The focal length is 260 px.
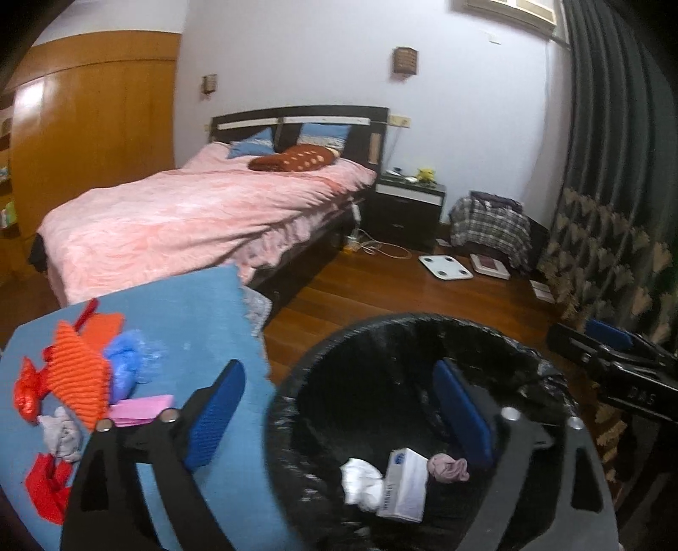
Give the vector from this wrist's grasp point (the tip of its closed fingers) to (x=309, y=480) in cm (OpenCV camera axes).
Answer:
(-2.1, 10.7, 2.2)

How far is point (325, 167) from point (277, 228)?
0.855m

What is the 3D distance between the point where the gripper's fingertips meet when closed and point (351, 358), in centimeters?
18.4

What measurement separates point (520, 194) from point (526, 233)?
340mm

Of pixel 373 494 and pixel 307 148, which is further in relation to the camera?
pixel 307 148

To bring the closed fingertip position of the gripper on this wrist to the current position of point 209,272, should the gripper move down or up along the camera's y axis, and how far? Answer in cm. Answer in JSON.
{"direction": "up", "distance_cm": 6.4}

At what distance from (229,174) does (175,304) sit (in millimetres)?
1260

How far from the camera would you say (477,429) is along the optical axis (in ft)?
0.261

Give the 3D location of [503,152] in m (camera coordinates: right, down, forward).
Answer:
(1.265, -1.042, 1.496)

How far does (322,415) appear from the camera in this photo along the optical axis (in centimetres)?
26.8

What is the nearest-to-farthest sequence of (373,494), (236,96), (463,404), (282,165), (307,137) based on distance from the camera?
(463,404) < (373,494) < (282,165) < (307,137) < (236,96)

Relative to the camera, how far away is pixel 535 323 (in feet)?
3.830

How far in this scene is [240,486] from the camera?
0.524 feet

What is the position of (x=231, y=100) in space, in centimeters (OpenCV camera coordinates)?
(-113.9, -199.3, 204.7)

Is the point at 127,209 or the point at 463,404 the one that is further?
the point at 127,209

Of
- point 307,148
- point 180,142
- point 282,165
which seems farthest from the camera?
point 180,142

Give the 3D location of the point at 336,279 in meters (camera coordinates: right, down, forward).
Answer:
(-0.014, -0.049, 1.407)

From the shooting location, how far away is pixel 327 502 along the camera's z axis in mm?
137

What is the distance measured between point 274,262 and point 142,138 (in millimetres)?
2977

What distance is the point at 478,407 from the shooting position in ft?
0.291

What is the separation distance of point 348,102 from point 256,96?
3.209 feet

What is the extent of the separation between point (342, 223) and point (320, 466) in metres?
1.474

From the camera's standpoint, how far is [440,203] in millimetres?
1577

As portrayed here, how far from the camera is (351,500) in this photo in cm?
23.7

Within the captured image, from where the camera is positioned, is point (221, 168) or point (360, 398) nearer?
point (360, 398)

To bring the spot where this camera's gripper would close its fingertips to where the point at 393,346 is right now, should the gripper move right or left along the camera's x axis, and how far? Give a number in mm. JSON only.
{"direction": "right", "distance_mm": 73}

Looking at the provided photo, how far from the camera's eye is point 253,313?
527 millimetres
